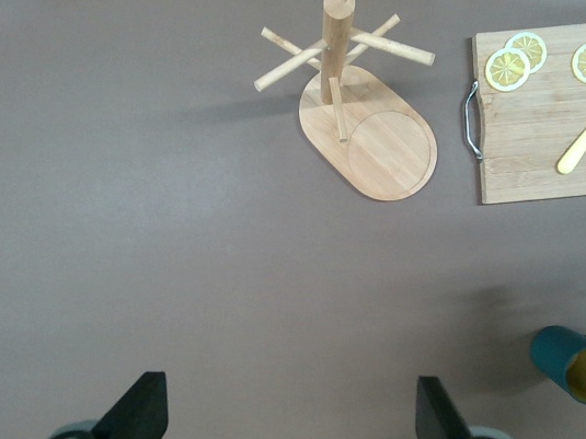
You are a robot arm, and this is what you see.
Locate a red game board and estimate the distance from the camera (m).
This photo doesn't show any red game board.
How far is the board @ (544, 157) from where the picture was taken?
The board @ (544, 157) appears at a camera distance of 0.585 meters.
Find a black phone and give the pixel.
I'd need a view that shows the black phone, and this one doesn't.
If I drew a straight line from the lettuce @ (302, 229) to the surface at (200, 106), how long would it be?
I can't spot any lettuce.
